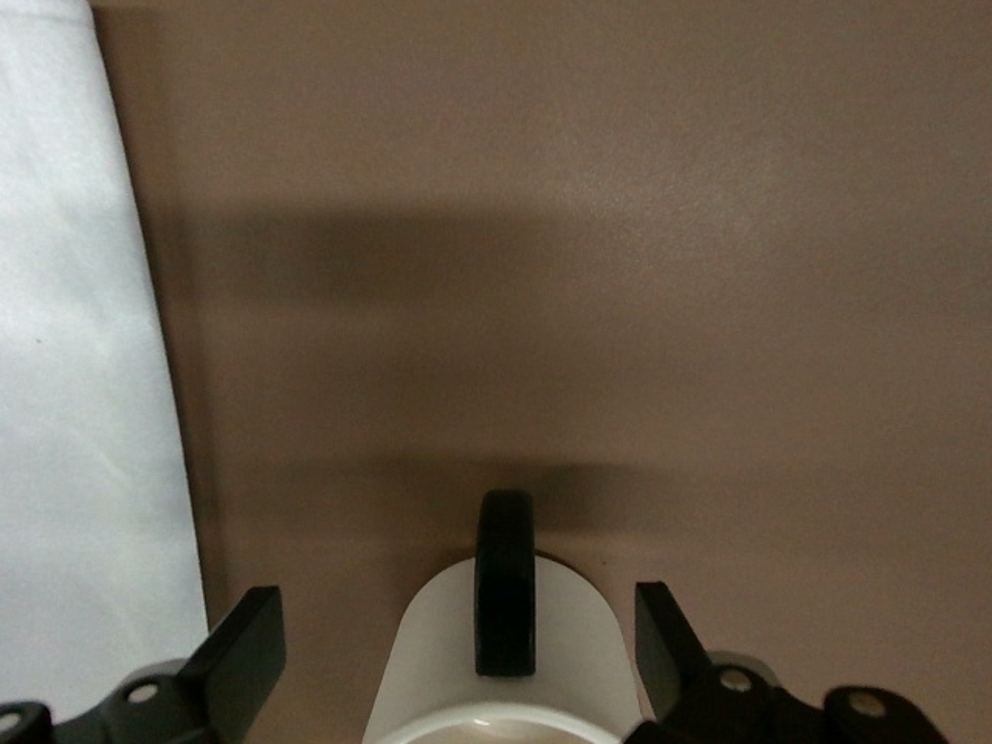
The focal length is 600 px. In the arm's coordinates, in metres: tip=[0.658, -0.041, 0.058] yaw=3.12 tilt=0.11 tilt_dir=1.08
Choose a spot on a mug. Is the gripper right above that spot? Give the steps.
Mug: at (506, 665)
Spot straight below the gripper: (476, 501)
Gap right in the picture: about 0.013 m
Gap up in the picture: about -0.015 m
Picture right, in the arm's axes = (cos(yaw), sin(yaw)) = (cos(3.12), sin(3.12)) = (-1.000, 0.022)
Picture up, in the arm's axes = (-sin(yaw), cos(yaw)) = (-0.022, -1.000)
Move = gap right * picture right + gap up * picture up = 0.013 * (-1.000, 0.022) + (-0.015) * (-0.022, -1.000) = (-0.013, 0.015) m
New position = tip + move = (0.658, -0.041) + (-0.013, 0.015) = (0.645, -0.026) m
Distance to move = sqrt((-0.013)^2 + 0.015^2) = 0.01985 m
Lined up (within 0.02 m)? 0.01985 < 0.02, so yes
